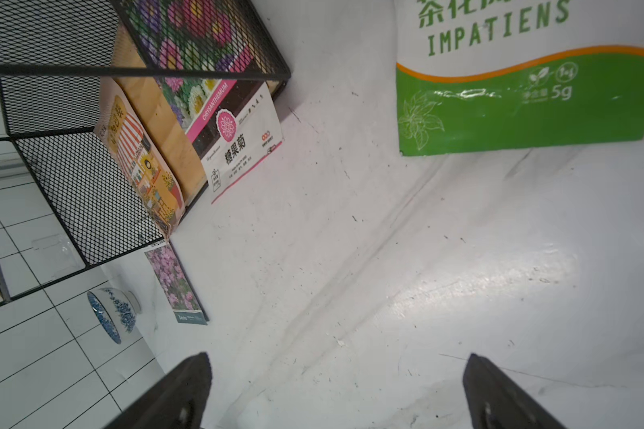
To center on the green seed bag seen at (528, 57), the arm must translate right.
According to the wrist camera, the green seed bag seen at (528, 57) sits relative to the claw's center line at 3.7 inches up.
Along the tool axis, the green seed bag seen at (528, 57) sits beyond the tool tip by 3.2 inches.
